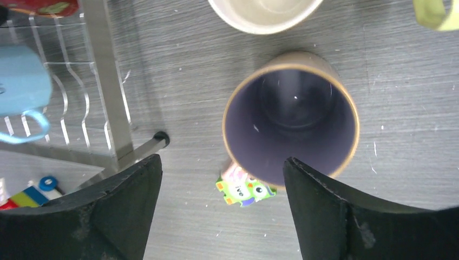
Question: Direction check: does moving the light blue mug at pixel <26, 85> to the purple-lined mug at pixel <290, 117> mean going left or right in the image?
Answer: right

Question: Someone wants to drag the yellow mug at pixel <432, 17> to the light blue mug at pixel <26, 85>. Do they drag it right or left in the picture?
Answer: left

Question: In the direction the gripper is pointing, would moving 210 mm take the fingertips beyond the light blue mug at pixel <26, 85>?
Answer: yes

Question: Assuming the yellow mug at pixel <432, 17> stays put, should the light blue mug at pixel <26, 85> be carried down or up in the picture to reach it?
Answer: up

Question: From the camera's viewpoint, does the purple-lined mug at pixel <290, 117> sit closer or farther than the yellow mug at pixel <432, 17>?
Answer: farther

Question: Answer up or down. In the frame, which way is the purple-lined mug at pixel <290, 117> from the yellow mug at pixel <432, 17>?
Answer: down

